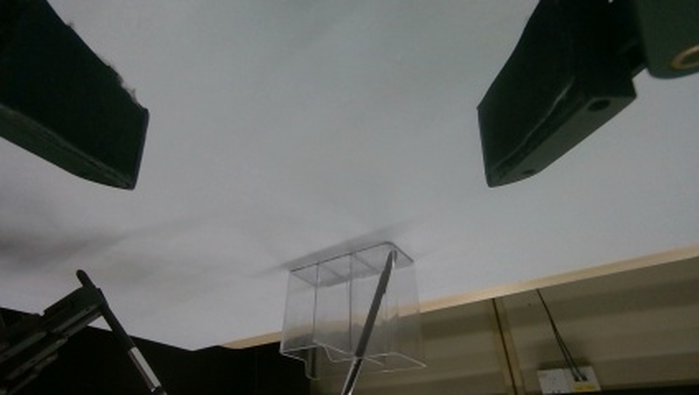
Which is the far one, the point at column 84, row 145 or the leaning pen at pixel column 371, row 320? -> The leaning pen at pixel column 371, row 320
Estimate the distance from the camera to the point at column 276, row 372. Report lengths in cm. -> ~145.9 centimeters
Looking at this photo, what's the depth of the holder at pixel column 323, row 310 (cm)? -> ~33.4 centimeters
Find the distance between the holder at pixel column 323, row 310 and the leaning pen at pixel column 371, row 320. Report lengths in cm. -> ~5.4 centimeters
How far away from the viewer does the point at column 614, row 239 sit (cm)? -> ~33.4 centimeters
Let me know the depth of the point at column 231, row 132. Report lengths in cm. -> ~22.7 centimeters
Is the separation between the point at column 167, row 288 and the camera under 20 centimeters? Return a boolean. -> False
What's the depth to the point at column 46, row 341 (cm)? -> ~30.9 centimeters
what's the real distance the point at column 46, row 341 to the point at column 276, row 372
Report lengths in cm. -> ~129.5 centimeters
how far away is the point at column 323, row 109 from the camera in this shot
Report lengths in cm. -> ~21.2 centimeters
